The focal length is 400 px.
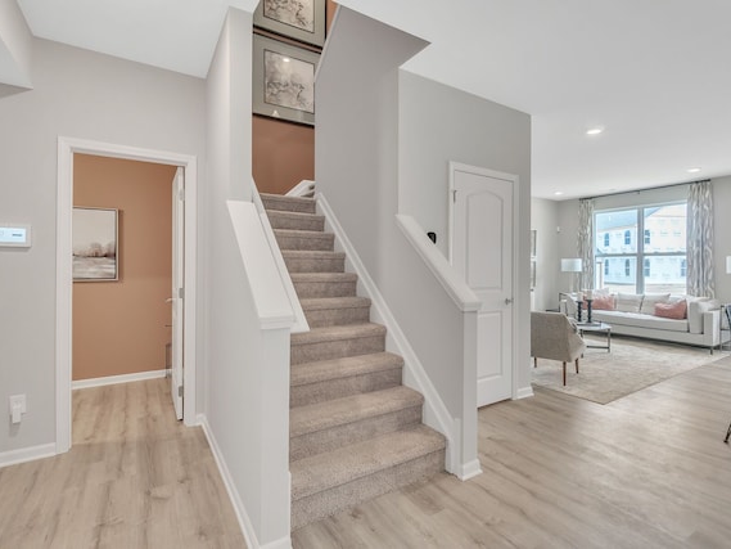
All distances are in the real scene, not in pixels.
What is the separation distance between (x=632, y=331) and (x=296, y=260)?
602 cm

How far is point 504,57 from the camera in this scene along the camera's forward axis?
2680mm

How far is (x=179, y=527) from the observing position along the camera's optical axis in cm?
192

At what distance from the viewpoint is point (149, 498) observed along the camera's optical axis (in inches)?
85.5

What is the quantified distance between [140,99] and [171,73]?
1.04ft

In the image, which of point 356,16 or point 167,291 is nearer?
point 356,16

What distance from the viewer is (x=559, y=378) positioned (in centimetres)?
421

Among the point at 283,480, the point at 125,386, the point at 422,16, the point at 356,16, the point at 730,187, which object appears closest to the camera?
the point at 283,480

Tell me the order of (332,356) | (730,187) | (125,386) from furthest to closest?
1. (730,187)
2. (125,386)
3. (332,356)

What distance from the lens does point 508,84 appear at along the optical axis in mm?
3077

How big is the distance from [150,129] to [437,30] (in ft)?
7.03

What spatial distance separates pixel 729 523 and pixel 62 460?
3769mm

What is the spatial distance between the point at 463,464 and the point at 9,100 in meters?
3.58

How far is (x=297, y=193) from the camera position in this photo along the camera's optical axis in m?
4.72

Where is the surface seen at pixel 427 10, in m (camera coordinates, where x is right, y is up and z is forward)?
(0.36, 1.50, 2.24)

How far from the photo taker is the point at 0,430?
258 centimetres

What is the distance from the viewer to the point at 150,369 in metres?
4.43

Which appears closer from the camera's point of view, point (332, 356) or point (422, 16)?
point (422, 16)

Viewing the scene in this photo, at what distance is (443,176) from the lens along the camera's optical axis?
10.3 ft

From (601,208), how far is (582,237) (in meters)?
0.67

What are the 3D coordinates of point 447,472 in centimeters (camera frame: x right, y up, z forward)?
(49, -118, 234)

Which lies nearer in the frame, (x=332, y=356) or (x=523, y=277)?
(x=332, y=356)

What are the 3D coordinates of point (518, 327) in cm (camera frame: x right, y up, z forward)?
(141, -48, 358)
